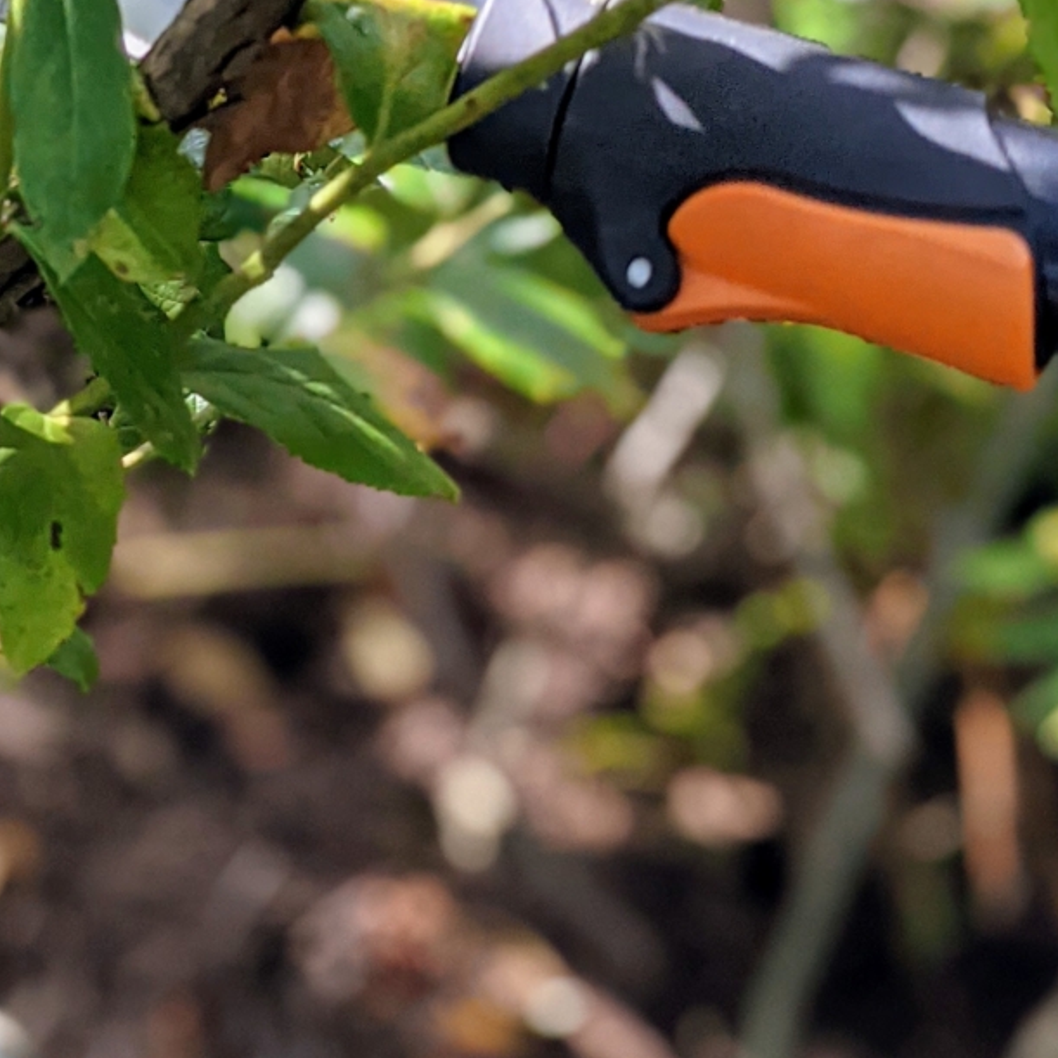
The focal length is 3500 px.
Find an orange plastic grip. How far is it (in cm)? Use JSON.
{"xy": [858, 276], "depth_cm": 71.5}
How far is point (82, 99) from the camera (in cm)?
58.0
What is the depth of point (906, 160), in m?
0.715
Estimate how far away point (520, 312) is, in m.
0.968
